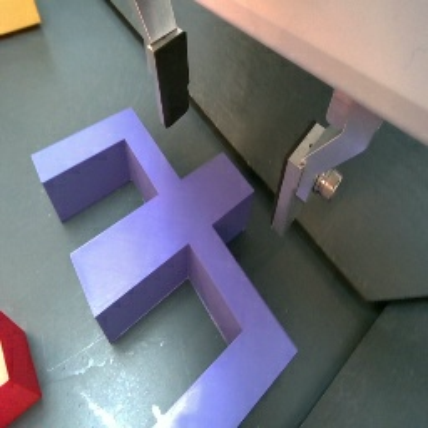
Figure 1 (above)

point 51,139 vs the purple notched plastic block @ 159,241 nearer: the purple notched plastic block @ 159,241
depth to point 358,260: 6.2 inches
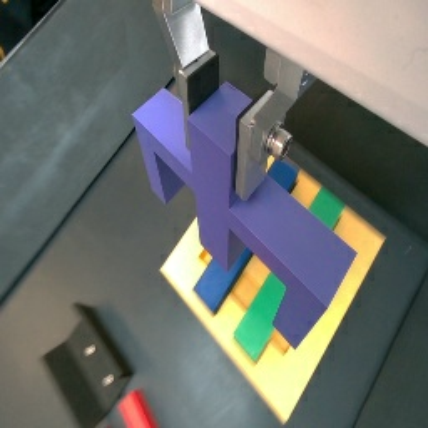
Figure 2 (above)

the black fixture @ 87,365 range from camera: 16.7 inches
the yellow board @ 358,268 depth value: 14.2 inches
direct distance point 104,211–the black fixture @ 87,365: 8.2 inches
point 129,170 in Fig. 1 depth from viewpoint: 7.3 inches
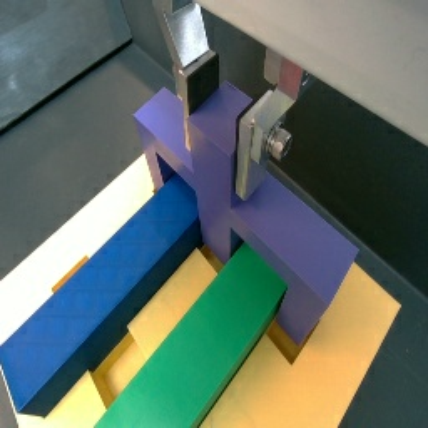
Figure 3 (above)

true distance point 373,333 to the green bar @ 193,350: 5.0 inches
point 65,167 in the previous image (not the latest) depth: 19.9 inches
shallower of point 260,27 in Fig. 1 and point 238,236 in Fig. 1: point 260,27 in Fig. 1
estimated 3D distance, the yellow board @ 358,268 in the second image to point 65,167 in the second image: 20.6 inches
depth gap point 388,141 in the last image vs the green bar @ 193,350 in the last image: 2.2 inches
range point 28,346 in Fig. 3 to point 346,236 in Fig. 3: 11.1 inches
